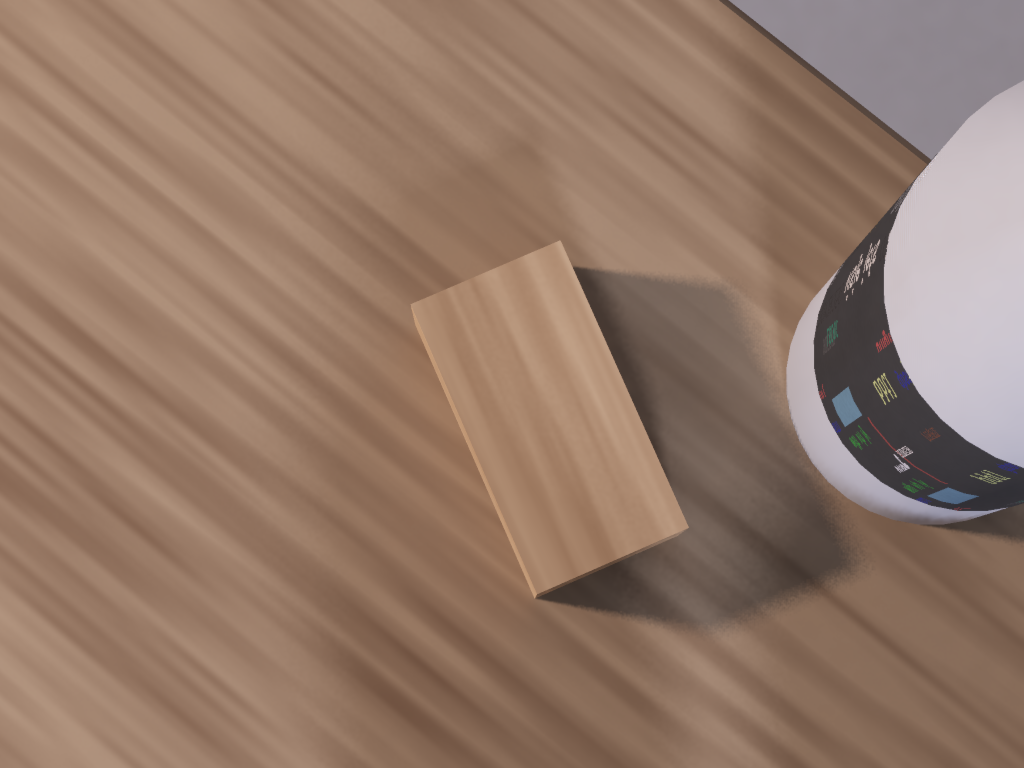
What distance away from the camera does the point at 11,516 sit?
449 millimetres

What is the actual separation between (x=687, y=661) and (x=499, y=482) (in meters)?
0.059

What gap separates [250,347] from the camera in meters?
0.454

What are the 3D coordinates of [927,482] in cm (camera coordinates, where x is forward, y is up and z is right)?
(38.6, -1.8, 7.5)

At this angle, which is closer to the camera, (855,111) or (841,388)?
(841,388)

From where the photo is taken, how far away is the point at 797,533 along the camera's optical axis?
450 millimetres

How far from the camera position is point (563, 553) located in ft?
1.387

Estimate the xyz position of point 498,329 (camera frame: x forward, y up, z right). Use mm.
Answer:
(428, 11, -3)

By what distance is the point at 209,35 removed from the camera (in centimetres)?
46.3

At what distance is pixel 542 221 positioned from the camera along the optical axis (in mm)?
458

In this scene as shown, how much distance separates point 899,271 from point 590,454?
0.367ft

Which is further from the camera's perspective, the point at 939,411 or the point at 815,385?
the point at 815,385

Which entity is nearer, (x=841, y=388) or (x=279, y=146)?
(x=841, y=388)

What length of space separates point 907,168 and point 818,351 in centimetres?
7.1

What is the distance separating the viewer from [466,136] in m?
0.460

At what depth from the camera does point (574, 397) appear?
1.400 ft

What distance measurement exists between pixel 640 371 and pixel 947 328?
0.148 metres
